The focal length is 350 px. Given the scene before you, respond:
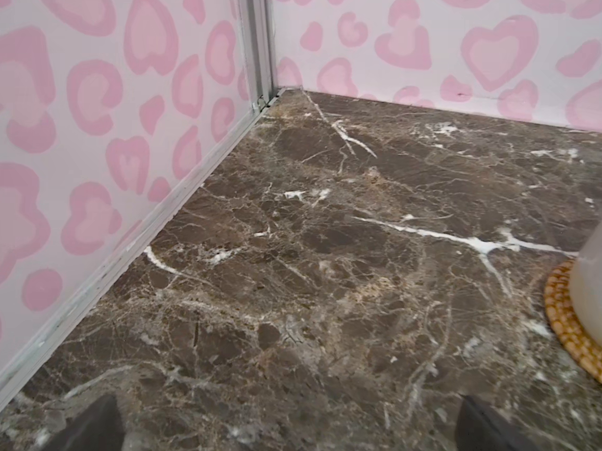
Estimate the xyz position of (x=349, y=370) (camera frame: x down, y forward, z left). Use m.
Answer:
(0.083, 0.218, -0.029)

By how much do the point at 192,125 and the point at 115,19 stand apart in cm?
13.9

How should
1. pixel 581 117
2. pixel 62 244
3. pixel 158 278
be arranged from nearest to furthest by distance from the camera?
1. pixel 158 278
2. pixel 62 244
3. pixel 581 117

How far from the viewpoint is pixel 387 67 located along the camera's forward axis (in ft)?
1.491

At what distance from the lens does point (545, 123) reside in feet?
1.381

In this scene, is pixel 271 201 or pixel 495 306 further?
pixel 271 201

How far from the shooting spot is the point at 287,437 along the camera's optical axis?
195mm

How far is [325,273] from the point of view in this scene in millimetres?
268

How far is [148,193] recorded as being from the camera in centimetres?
37.6

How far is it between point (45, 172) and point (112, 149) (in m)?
0.066

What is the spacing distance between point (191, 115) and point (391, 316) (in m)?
0.314

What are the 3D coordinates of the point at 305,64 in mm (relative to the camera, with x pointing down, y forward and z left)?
(-214, 491, -4)

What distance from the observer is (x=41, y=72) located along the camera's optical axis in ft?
0.813

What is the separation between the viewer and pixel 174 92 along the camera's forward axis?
1.239 ft

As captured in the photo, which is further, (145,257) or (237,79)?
(237,79)

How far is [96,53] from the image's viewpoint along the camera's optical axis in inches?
11.18

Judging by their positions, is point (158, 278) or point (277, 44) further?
point (277, 44)

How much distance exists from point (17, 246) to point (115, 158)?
0.107 meters

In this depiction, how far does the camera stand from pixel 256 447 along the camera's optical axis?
192 millimetres

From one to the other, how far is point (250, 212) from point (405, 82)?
0.281 metres

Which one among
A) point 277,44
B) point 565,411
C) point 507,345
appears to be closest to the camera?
point 565,411

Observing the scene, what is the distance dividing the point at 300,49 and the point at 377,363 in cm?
40.7

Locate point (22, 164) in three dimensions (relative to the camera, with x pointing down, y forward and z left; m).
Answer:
(-0.043, 0.250, 0.208)
